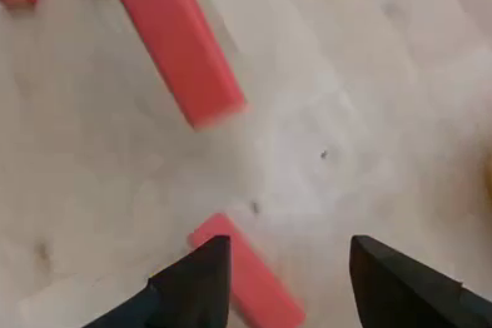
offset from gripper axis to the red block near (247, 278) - Left: 1.6cm, down: 6.7cm
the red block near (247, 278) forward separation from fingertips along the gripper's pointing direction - 8.6cm
